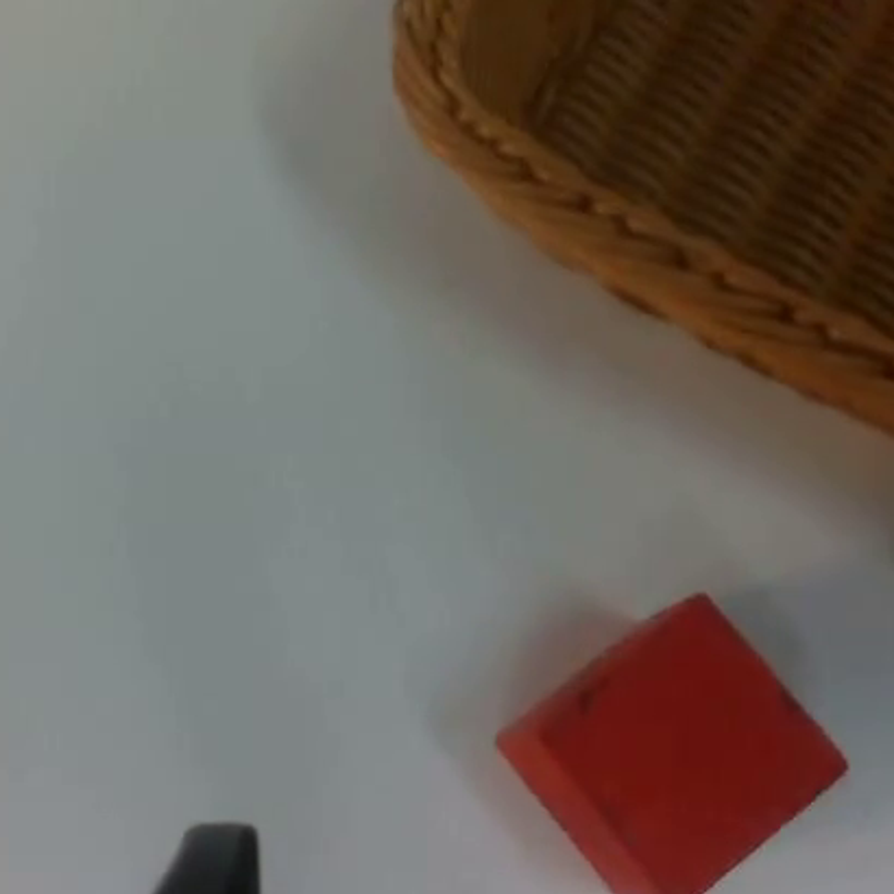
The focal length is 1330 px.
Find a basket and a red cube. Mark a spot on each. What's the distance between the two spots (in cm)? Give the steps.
Basket: pixel (759, 164), depth: about 35.3 cm
Red cube: pixel (672, 753), depth: about 28.1 cm
Offset across the image: about 15.0 cm
Depth offset = 35.3 - 28.1 = 7.2 cm
Straight-line distance = sqrt(offset across the image^2 + depth offset^2) = sqrt(15.0^2 + 7.2^2) = 16.6 cm
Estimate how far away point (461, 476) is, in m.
0.344
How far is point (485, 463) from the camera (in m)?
0.344
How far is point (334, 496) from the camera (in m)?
0.342
